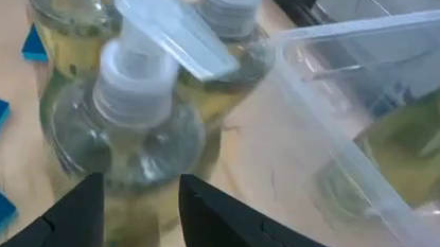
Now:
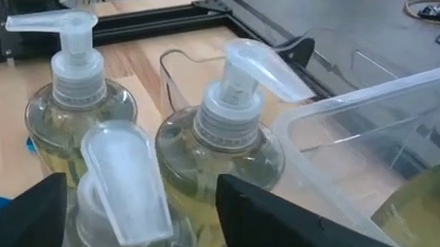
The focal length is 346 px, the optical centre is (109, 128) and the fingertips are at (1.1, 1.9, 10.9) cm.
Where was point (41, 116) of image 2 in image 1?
out of view
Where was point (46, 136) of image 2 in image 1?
[50, 12]
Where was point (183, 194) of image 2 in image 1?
[185, 85]
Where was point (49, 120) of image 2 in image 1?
out of view
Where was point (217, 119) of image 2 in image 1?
[217, 3]
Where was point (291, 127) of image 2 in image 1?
[287, 46]
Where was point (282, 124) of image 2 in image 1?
[279, 40]
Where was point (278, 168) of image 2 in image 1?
[265, 65]
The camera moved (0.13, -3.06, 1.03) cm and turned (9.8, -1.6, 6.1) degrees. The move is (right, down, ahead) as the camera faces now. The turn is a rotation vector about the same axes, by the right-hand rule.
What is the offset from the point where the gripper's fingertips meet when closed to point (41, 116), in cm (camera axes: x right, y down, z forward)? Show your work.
Same point in image 1: out of view, so can't triangulate
Depth ≈ 19.0 cm
Right of the camera = (x - centre x) · depth / focal length = (41 - 109) · 19.0 / 346 = -3.7 cm
Down from the camera = (y - centre y) · depth / focal length = (116 - 128) · 19.0 / 346 = -0.7 cm
Offset = (right, down, depth) - fingertips = (-3.7, -0.7, 19.0) - (1.1, 1.9, 10.9) = (-4.8, -2.6, 8.1) cm
Between the fingers? no
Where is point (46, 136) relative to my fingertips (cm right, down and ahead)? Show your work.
Same point in image 1: (50, 12)
Lens distortion: small
With the camera's turn undone = (50, 12) rotated by (-9.8, 1.6, -6.1) degrees = (54, 81)
Disparity in y = 81 - 136 = -55 px
Pixels from centre = 81 - 128 = -47 px
Depth = (focal length · move down - pixels from centre · move ahead) / disparity = (346 · (-3.06) - (-47) · 1.03) / (-55) = (-1058.76 - (-48.41)) / (-55) = -1010.35 / (-55) = 18.4 cm
Right of the camera = (x - centre x) · depth / focal length = (46 - 109) · 18.4 / 346 = -3.4 cm
Down from the camera = (y - centre y) · depth / focal length = (136 - 128) · 18.4 / 346 = 0.4 cm
Offset = (right, down, depth) - fingertips = (-3.4, 0.4, 18.4) - (1.1, 1.9, 10.9) = (-4.5, -1.5, 7.5) cm
Between the fingers? no
